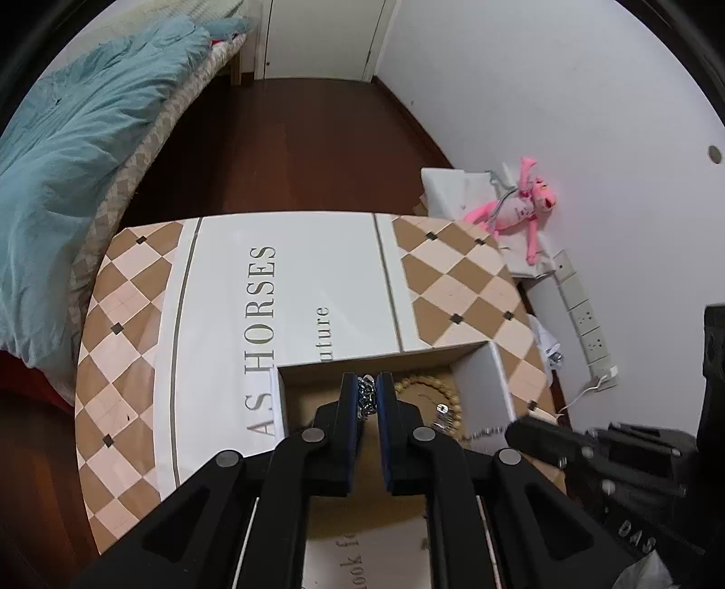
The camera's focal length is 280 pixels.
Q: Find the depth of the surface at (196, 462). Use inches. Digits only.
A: 7.2
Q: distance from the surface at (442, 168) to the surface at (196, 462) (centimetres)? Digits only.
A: 143.7
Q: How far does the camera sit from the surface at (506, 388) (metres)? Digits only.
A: 0.202
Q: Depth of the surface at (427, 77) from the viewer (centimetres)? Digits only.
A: 111.8
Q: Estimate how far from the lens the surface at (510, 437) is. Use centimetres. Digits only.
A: 12.5
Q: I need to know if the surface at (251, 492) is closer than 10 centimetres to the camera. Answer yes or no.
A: Yes
